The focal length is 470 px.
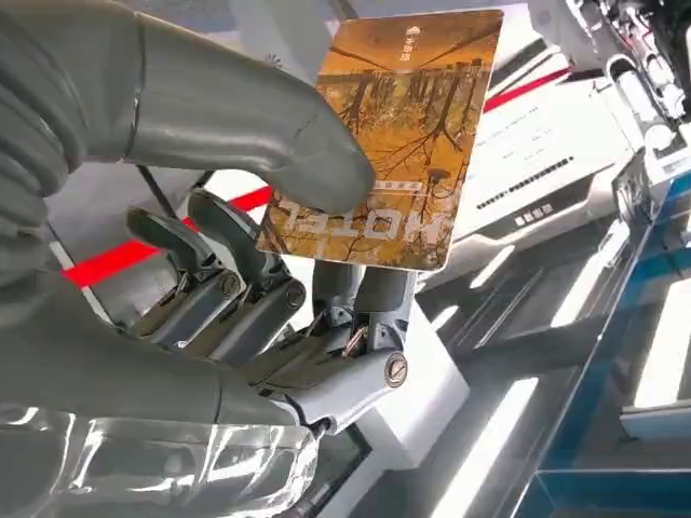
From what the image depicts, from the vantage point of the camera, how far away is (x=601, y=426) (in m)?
2.329

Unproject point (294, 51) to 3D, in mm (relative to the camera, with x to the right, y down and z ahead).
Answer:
(-154, -635, 1434)

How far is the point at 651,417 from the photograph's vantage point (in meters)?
2.024

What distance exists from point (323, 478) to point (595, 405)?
1.877 meters

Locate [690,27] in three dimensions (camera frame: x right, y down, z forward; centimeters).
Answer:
(109.1, -73.3, 141.0)

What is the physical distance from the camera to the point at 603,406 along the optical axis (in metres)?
2.444

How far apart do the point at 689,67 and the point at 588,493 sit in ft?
5.682

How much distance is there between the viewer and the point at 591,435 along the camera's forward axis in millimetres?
2326

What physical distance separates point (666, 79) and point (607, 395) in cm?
170.3

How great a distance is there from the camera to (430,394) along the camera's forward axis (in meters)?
3.417

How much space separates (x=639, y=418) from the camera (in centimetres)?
206.7

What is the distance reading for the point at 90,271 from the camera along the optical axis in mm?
912

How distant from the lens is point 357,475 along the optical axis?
10.686 feet

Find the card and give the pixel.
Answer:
(391,139)
